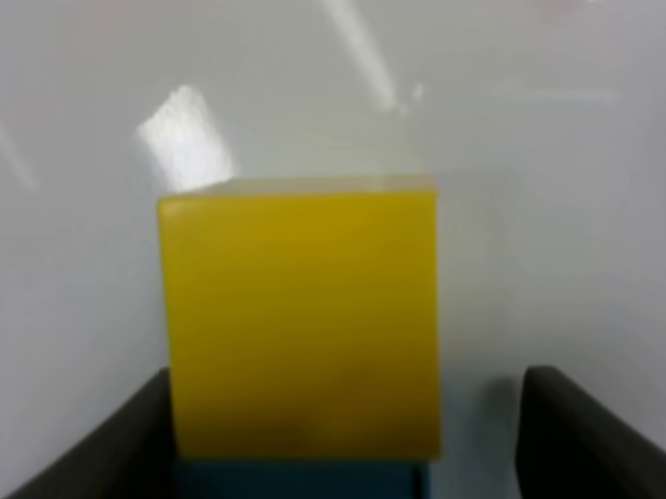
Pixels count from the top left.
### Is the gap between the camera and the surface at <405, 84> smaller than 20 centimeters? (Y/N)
Y.

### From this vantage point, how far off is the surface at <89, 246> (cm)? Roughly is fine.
13 centimeters.

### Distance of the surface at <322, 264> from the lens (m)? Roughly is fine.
0.09 meters.

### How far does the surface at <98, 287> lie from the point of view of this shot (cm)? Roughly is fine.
13 centimeters.

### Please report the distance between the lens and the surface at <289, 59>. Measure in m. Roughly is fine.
0.13 meters.

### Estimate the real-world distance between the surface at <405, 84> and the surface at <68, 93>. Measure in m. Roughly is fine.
0.07 meters.

